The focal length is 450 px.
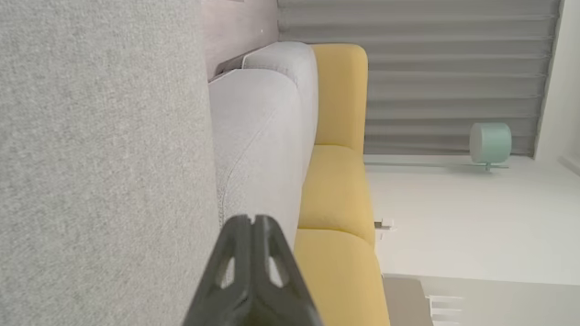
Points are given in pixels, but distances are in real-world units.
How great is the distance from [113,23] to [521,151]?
4046 mm

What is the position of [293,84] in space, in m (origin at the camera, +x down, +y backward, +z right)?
(-0.266, -1.571, 0.009)

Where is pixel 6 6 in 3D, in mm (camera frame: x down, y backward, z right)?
(-50, -137, -89)

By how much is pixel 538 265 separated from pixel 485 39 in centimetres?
196.9

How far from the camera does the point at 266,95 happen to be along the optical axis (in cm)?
119.5

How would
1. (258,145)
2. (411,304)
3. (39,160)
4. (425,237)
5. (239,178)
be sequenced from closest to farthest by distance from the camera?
(39,160) → (239,178) → (258,145) → (411,304) → (425,237)

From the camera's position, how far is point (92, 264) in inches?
7.17

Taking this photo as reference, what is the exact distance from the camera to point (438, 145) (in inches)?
150.01

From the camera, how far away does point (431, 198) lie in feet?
9.657

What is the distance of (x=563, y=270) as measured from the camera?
2112 mm

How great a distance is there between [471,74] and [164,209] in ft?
12.213

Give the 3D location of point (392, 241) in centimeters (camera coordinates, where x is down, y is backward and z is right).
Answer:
(41.0, -237.4, 52.8)

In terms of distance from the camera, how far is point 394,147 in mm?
3842

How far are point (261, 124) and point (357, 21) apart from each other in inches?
112.03

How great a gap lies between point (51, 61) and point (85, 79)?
0.070ft

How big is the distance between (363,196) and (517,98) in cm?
214.0

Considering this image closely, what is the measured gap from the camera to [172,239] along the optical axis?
0.271m

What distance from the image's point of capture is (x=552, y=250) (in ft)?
7.550

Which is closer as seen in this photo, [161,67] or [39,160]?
[39,160]

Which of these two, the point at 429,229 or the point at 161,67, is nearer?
the point at 161,67

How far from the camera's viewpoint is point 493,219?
2642 mm

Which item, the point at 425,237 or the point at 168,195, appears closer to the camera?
the point at 168,195

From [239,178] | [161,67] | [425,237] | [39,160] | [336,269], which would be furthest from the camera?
[425,237]
